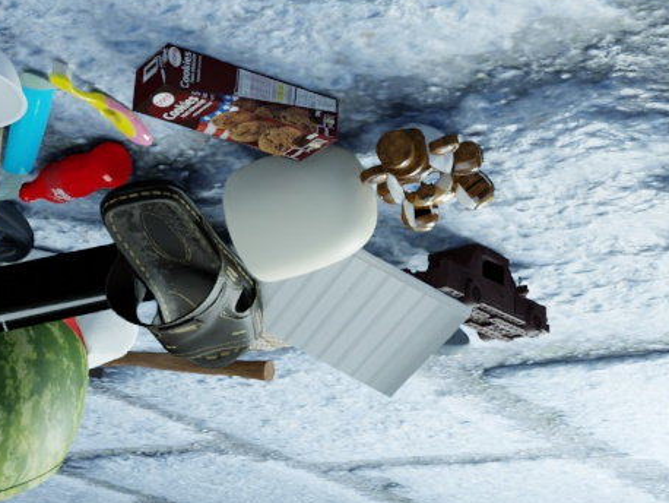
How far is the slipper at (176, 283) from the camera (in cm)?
117.0
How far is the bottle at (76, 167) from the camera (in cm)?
110.9
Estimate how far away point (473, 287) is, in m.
1.226
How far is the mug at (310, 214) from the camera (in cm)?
105.6
